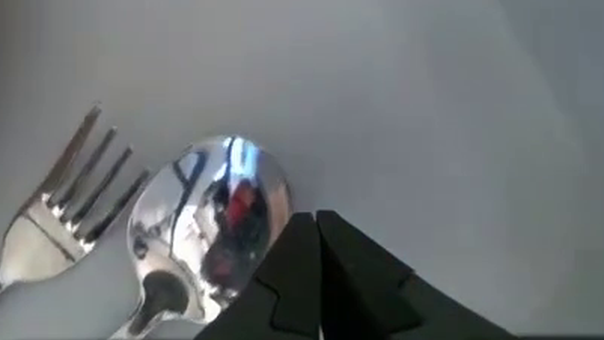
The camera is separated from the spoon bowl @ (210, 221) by 12.9 centimeters.
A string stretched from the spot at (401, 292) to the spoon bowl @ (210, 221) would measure 7.0 centimeters.
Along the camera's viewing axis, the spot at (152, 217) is 13.1 centimeters out.
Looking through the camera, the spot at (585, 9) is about 11.0 centimeters away.
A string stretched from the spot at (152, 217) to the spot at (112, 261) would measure 2.1 centimeters.
